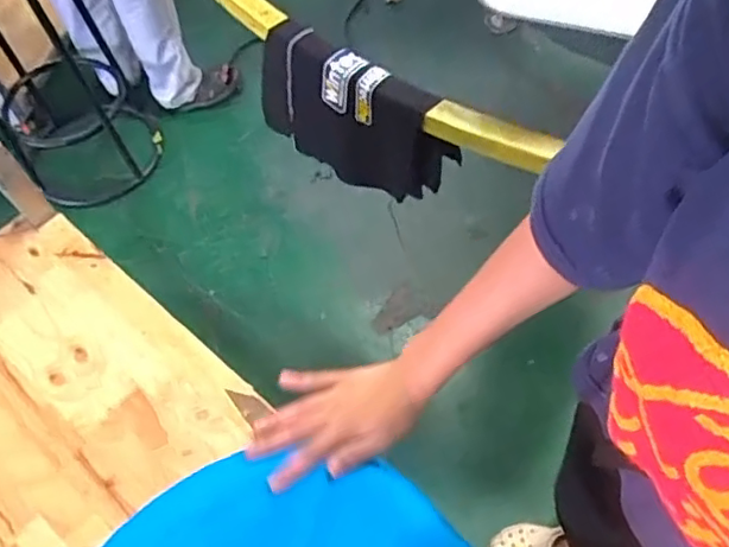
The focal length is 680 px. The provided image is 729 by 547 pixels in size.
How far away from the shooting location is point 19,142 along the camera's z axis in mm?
1856

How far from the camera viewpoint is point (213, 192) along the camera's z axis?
191.2cm

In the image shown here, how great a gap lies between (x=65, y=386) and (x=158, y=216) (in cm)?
118.6

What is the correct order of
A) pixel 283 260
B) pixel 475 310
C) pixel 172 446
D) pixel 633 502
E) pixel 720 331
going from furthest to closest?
pixel 283 260
pixel 172 446
pixel 475 310
pixel 633 502
pixel 720 331

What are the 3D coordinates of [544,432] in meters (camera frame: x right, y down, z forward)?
(0.399, 0.353, 1.464)

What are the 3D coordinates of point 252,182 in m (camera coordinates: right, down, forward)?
(-0.310, -0.249, 1.955)

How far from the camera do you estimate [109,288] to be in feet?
2.535

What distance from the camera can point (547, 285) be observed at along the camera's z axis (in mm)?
568

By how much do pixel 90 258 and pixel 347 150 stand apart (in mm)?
521

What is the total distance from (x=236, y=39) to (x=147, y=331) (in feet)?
5.665

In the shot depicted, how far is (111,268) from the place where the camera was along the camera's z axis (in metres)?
0.788

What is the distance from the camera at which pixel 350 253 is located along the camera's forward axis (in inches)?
72.68

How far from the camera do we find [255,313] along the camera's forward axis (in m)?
1.718

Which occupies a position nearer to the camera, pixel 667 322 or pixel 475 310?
pixel 667 322

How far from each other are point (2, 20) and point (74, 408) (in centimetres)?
149.6

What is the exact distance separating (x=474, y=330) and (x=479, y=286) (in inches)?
1.55

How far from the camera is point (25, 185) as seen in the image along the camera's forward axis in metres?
0.793

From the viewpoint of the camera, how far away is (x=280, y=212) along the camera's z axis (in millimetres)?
1907

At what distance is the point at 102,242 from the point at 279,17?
840 mm

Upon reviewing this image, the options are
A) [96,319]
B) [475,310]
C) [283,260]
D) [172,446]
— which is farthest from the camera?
[283,260]

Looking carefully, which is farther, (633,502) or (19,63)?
(19,63)

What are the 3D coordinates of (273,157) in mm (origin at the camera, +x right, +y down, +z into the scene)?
(-255, -323, 1993)

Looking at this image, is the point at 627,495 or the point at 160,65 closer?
the point at 627,495
